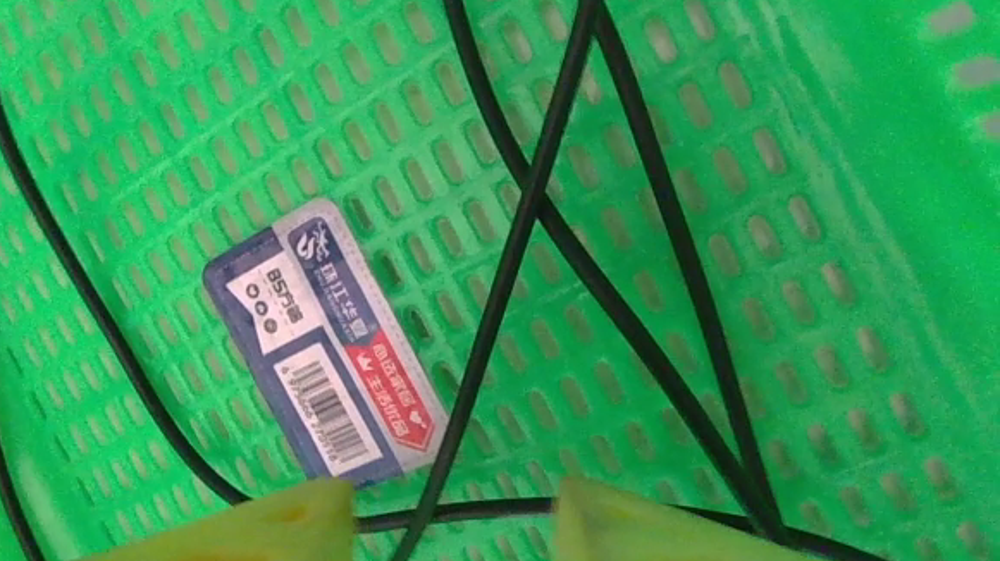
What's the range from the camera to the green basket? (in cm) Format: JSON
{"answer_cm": 12.7}

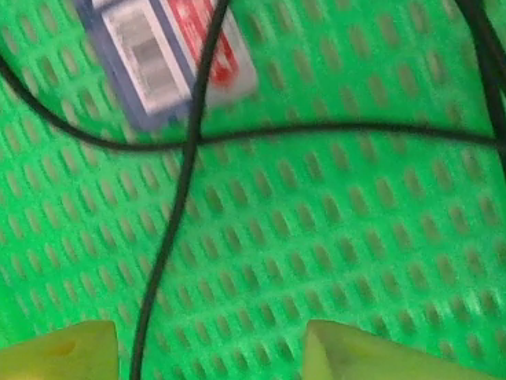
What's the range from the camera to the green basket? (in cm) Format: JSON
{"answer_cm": 13.0}

